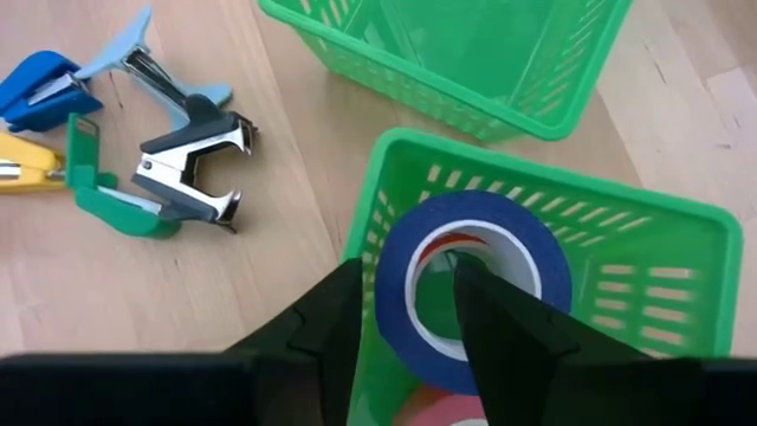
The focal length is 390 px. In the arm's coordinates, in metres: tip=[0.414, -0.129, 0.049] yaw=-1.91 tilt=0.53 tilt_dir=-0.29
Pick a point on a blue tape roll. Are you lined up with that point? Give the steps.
Blue tape roll: pixel (406, 266)
Going straight down, the gripper lands at: (414, 278)
Gap right in the picture ≈ -0.002 m
Gap up in the picture ≈ 0.002 m
Picture right, in the arm's axes = (cos(yaw), sin(yaw)) = (cos(-1.91), sin(-1.91)) = (-0.333, -0.943)
Picture up, in the arm's axes = (-sin(yaw), cos(yaw)) = (0.943, -0.333)
Move = gap right · picture right + gap up · picture up = -0.002 · (-0.333, -0.943) + 0.002 · (0.943, -0.333) = (0.003, 0.001) m
Target = tip + move = (0.414, -0.129) + (0.003, 0.001) = (0.417, -0.128) m
Length of the move = √(0.003² + 0.001²) = 0.003 m
Lined up (within 0.02 m)? 0.003 < 0.02, so yes
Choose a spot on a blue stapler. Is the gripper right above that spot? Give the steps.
Blue stapler: pixel (43, 82)
Going straight down, the gripper lands at: (414, 278)
Gap right in the picture ≈ -0.159 m
Gap up in the picture ≈ 0.084 m
Picture right, in the arm's axes = (cos(yaw), sin(yaw)) = (cos(-1.91), sin(-1.91)) = (-0.333, -0.943)
Picture up, in the arm's axes = (-sin(yaw), cos(yaw)) = (0.943, -0.333)
Move = gap right · picture right + gap up · picture up = -0.159 · (-0.333, -0.943) + 0.084 · (0.943, -0.333) = (0.132, 0.122) m
Target = tip + move = (0.414, -0.129) + (0.132, 0.122) = (0.546, -0.007) m
Length of the move = √(0.132² + 0.122²) = 0.180 m
Lined up (within 0.02 m)? 0.180 ≥ 0.02, so no
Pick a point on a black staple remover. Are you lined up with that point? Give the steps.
Black staple remover: pixel (194, 166)
Going straight down, the gripper lands at: (414, 278)
Gap right in the picture ≈ -0.090 m
Gap up in the picture ≈ 0.047 m
Picture right, in the arm's axes = (cos(yaw), sin(yaw)) = (cos(-1.91), sin(-1.91)) = (-0.333, -0.943)
Picture up, in the arm's axes = (-sin(yaw), cos(yaw)) = (0.943, -0.333)
Move = gap right · picture right + gap up · picture up = -0.090 · (-0.333, -0.943) + 0.047 · (0.943, -0.333) = (0.074, 0.069) m
Target = tip + move = (0.414, -0.129) + (0.074, 0.069) = (0.488, -0.060) m
Length of the move = √(0.074² + 0.069²) = 0.101 m
Lined up (within 0.02 m)? 0.101 ≥ 0.02, so no
